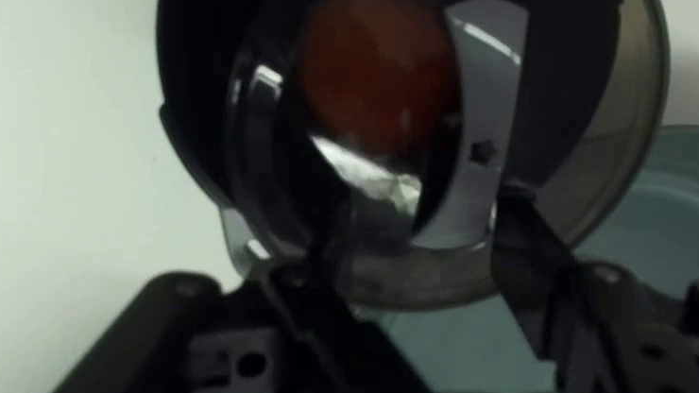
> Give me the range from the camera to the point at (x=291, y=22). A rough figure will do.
The point at (x=291, y=22) sits about 14 centimeters away.
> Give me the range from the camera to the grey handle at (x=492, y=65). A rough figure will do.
The grey handle at (x=492, y=65) sits about 15 centimeters away.
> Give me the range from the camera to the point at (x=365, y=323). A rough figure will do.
The point at (x=365, y=323) sits about 11 centimeters away.
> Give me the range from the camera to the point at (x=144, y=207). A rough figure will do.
The point at (x=144, y=207) sits about 26 centimeters away.
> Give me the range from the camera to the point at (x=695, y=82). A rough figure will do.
The point at (x=695, y=82) sits about 29 centimeters away.
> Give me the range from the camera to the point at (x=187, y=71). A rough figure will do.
The point at (x=187, y=71) sits about 16 centimeters away.
